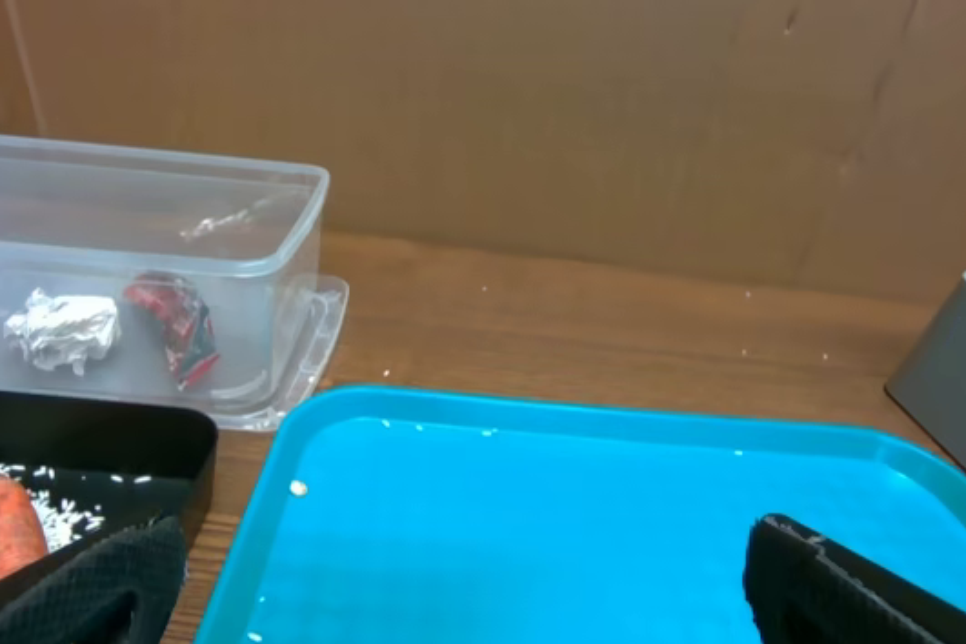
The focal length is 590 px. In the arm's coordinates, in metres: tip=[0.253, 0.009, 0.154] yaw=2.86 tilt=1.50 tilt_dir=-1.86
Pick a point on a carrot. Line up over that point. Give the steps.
Carrot: at (15, 535)
Where the gripper would land: below the picture
Error right in the picture ≈ -0.170 m
Error up in the picture ≈ 0.100 m
Picture right, in the arm's axes = (cos(yaw), sin(yaw)) = (cos(2.86), sin(2.86)) = (-0.961, 0.278)
Picture up, in the arm's axes = (-sin(yaw), cos(yaw)) = (-0.278, -0.961)
Move = error right × picture right + error up × picture up = -0.170 × (-0.961, 0.278) + 0.100 × (-0.278, -0.961) = (0.136, -0.143) m
New position = tip + move = (0.253, 0.009) + (0.136, -0.143) = (0.389, -0.134) m
Distance to move = √(0.136² + (-0.143)²) = 0.197 m
Lined up to begin with (within 0.02 m)? 0.197 ≥ 0.02, so no
